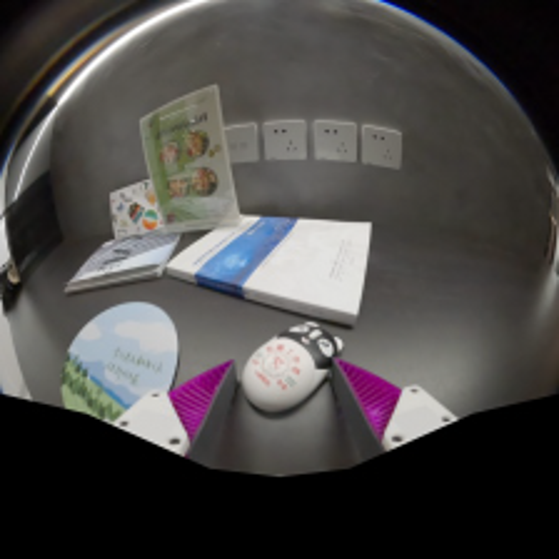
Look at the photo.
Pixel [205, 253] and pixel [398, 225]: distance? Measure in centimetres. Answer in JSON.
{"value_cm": 42.3}
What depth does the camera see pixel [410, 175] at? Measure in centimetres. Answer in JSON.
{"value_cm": 37.6}
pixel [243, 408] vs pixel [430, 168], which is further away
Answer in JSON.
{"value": "pixel [430, 168]"}
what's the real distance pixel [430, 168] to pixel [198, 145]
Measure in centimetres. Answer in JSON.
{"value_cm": 49.8}
